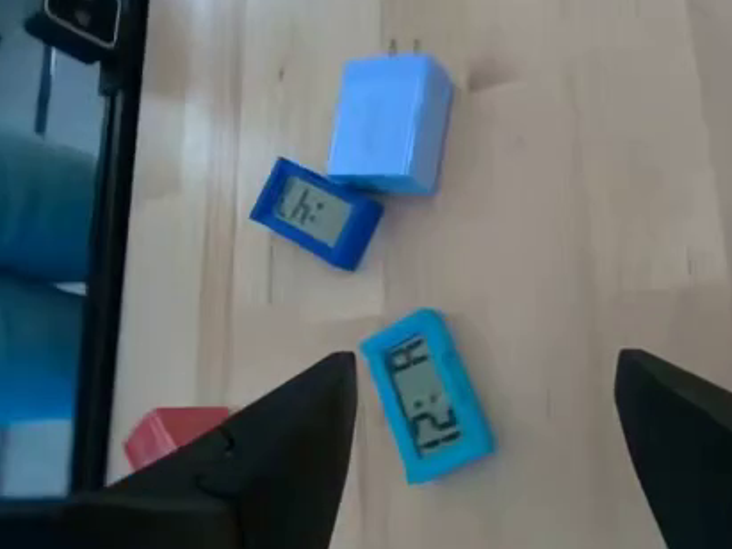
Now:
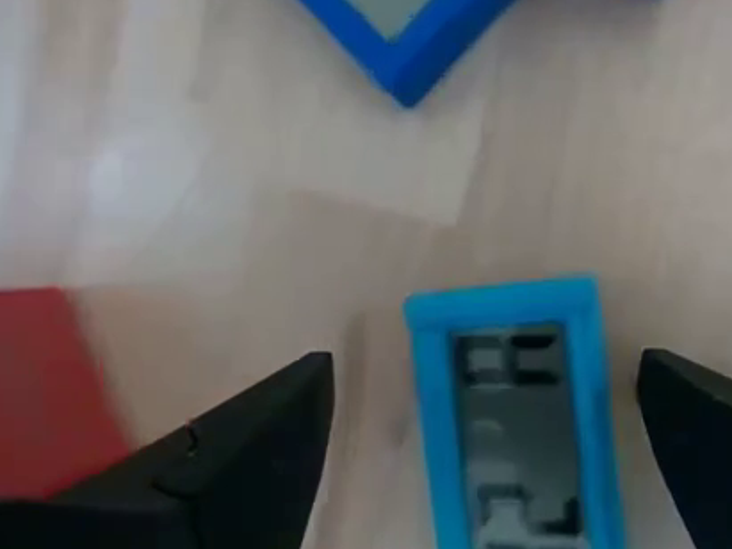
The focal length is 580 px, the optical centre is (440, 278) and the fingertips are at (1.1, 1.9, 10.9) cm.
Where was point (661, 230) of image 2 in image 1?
[462, 286]
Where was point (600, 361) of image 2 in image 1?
[442, 342]
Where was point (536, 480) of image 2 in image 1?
[432, 406]
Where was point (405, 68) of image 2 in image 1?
[341, 256]
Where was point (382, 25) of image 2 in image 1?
[328, 242]
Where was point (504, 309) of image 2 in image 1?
[399, 334]
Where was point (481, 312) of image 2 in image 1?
[391, 338]
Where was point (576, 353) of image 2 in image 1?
[431, 343]
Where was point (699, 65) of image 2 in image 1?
[460, 218]
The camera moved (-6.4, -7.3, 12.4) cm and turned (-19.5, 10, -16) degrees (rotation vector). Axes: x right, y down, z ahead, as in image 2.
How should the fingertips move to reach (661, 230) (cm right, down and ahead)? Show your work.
In image 1: (462, 286)
Lens distortion: small
Corrected for the turn = (462, 286) rotated by (19.5, -10, 16) degrees = (385, 74)
Shift in x = 385 - 661 = -276 px
Pixels from centre = 385 - 440 = -55 px
Depth = (focal length · move right - pixels from centre · move ahead) / shift = (580 · (-6.4) - (-55) · 12.4) / (-276) = (-3712 - (-682)) / (-276) = -3030 / (-276) = 11.0 cm
Right of the camera = (x - centre x) · depth / focal length = (661 - 440) · 11.0 / 580 = 4.2 cm
Down from the camera = (y - centre y) · depth / focal length = (230 - 278) · 11.0 / 580 = -0.9 cm
From the fingertips = (right, down, depth) - fingertips = (4.2, -0.9, 11.0) - (1.1, 1.9, 10.9) = (3.1, -2.8, 0.1) cm
Would closing now pinch that exact spot? no
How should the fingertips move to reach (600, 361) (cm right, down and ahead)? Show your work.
In image 1: (442, 342)
Lens distortion: small
Corrected for the turn = (442, 342) rotated by (19.5, -10, 16) degrees = (349, 127)
Shift in x = 349 - 600 = -251 px
Pixels from centre = 349 - 440 = -91 px
Depth = (focal length · move right - pixels from centre · move ahead) / shift = (580 · (-6.4) - (-91) · 12.4) / (-251) = (-3712 - (-1128.4)) / (-251) = -2583.6 / (-251) = 10.3 cm
Right of the camera = (x - centre x) · depth / focal length = (600 - 440) · 10.3 / 580 = 2.8 cm
Down from the camera = (y - centre y) · depth / focal length = (361 - 278) · 10.3 / 580 = 1.5 cm
From the fingertips = (right, down, depth) - fingertips = (2.8, 1.5, 10.3) - (1.1, 1.9, 10.9) = (1.7, -0.4, -0.6) cm
Would closing now pinch that exact spot? yes
